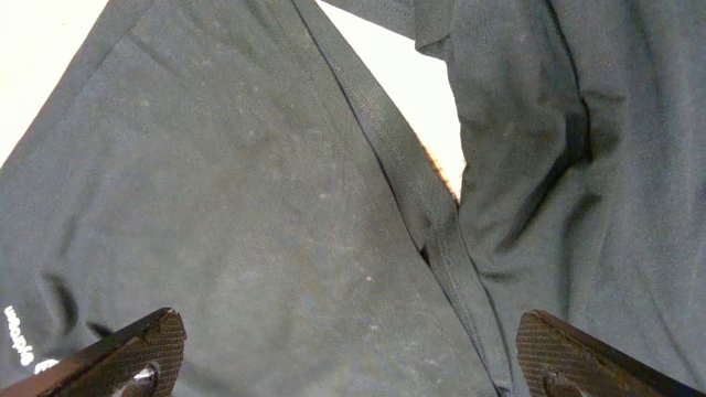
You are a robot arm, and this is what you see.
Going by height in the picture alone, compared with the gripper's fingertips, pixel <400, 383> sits lower.
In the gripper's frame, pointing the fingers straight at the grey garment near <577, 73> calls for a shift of 11.8 cm to the right and 5.3 cm up.
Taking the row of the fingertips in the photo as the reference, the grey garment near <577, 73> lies above it.
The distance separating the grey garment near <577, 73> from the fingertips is 17.9 cm.
